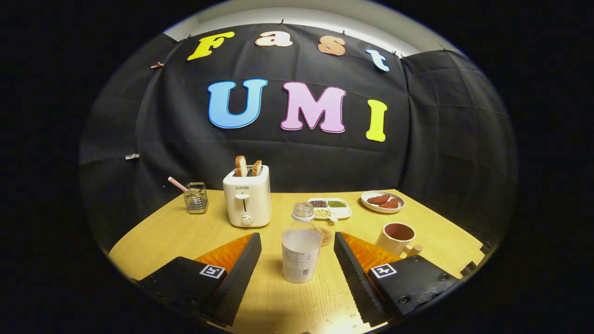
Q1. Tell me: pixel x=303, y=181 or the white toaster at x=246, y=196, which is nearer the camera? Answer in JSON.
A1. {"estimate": "white toaster at x=246, y=196"}

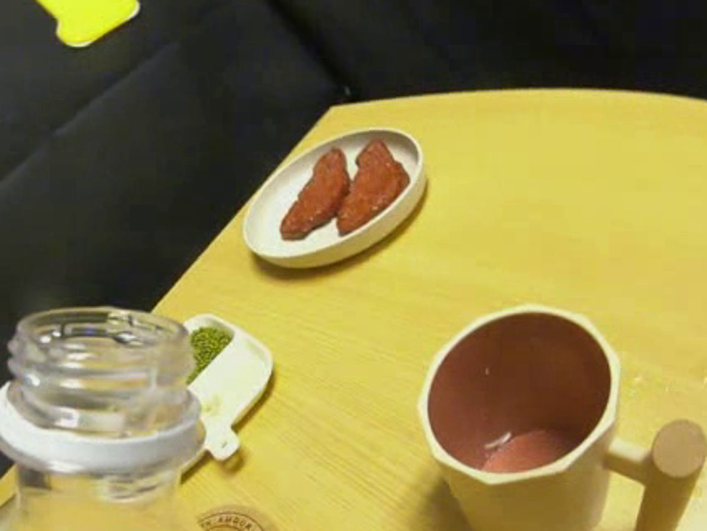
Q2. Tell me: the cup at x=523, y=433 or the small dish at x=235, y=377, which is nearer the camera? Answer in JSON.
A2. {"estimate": "cup"}

